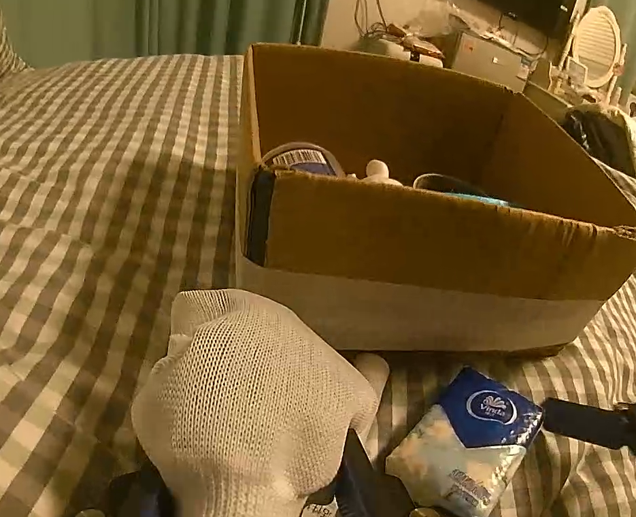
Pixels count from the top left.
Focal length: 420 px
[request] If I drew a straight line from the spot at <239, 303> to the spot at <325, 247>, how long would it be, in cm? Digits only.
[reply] 4.6
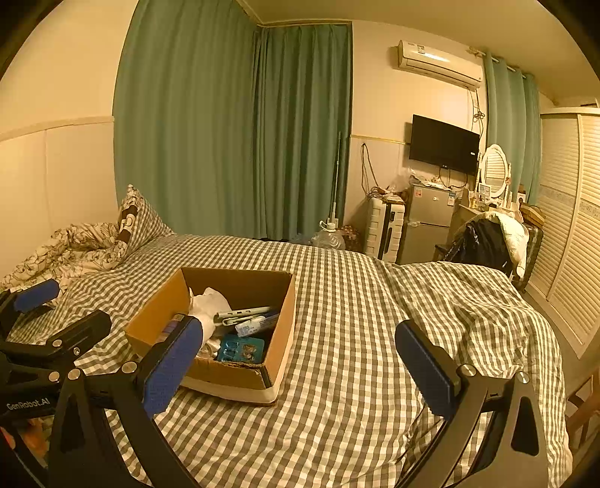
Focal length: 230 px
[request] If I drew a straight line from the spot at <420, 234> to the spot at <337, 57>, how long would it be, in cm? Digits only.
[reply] 186.6
